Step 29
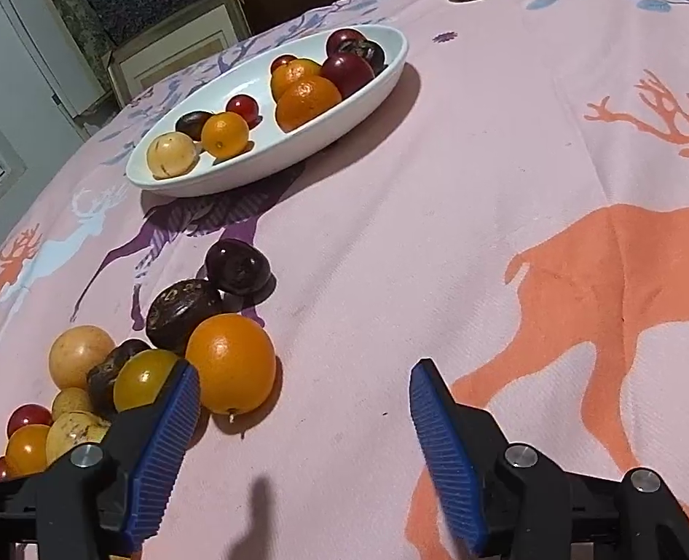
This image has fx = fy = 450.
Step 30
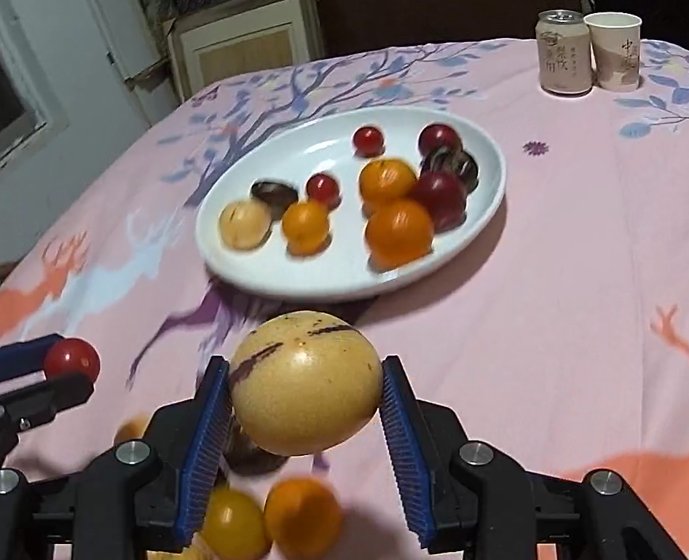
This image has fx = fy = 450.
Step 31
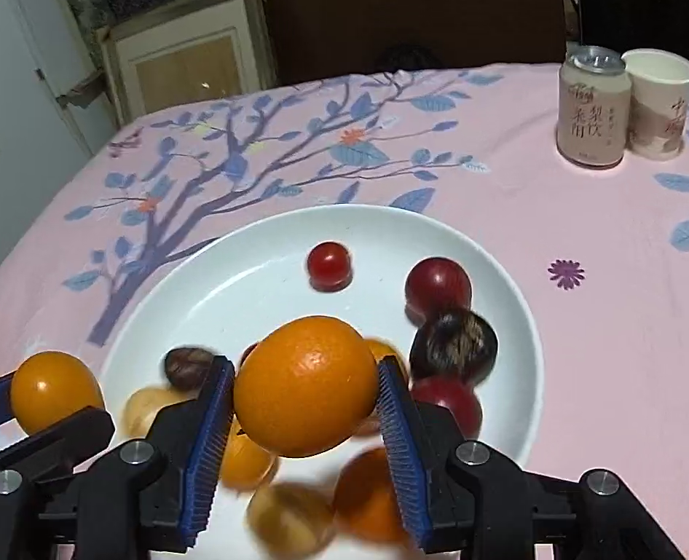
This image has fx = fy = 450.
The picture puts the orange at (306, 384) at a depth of eleven centimetres.
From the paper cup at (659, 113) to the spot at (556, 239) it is sixteen centimetres.
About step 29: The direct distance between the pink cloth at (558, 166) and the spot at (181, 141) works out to twenty-eight centimetres.
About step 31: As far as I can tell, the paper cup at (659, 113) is twenty-nine centimetres from the camera.
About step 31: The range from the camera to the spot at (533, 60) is one hundred three centimetres.
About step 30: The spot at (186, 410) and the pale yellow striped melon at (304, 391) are three centimetres apart.
